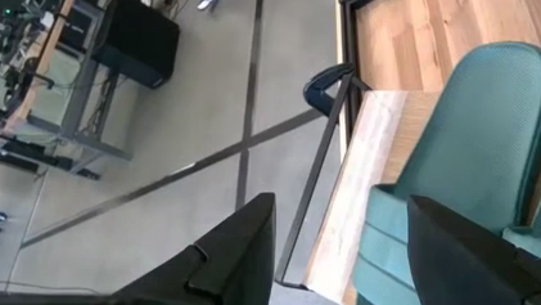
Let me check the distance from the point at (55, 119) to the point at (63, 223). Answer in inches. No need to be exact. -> Looks like 48 in.
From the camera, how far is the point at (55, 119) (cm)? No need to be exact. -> 340 cm.
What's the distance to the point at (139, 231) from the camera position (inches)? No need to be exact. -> About 118 in.
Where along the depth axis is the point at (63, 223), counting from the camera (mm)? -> 4149 mm from the camera.
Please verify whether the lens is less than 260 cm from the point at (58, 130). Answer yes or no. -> No
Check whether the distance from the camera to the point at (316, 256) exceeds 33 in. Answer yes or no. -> No
